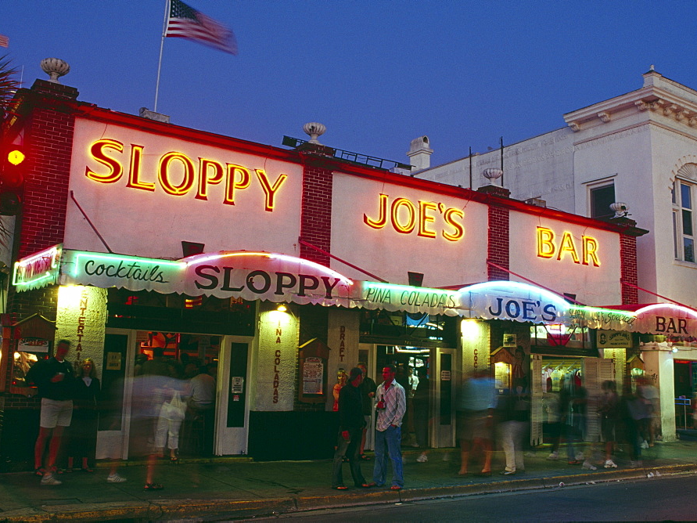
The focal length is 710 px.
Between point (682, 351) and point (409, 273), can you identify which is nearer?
point (409, 273)

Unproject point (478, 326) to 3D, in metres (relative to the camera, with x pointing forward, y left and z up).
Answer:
(15.97, -2.91, -1.45)

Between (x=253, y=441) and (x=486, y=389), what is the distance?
4207 mm

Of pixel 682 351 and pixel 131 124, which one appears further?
pixel 682 351

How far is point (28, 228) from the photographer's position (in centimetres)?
1078

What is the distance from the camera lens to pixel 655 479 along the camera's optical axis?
12.8 m

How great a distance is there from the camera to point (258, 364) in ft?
42.2

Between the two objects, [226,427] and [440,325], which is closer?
[226,427]

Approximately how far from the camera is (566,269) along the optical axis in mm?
17888

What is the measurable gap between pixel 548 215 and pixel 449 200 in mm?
3205

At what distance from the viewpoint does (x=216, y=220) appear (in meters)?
12.6

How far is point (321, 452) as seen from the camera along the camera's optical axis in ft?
43.5

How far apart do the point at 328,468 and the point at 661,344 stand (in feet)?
37.1

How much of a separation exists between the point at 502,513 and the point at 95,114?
341 inches

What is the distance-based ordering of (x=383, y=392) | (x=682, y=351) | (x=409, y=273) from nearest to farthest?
(x=383, y=392)
(x=409, y=273)
(x=682, y=351)

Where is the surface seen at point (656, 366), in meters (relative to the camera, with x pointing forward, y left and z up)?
(19.23, -8.26, -2.82)

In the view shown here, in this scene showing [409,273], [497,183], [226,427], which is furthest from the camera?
[497,183]

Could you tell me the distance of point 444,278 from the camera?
15525 millimetres

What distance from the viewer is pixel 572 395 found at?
14.5 meters

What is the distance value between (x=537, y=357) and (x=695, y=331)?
3.54 m

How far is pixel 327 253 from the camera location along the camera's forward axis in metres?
13.6

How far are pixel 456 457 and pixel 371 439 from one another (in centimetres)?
174

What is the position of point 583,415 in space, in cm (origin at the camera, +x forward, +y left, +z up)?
(1486, -487, -319)
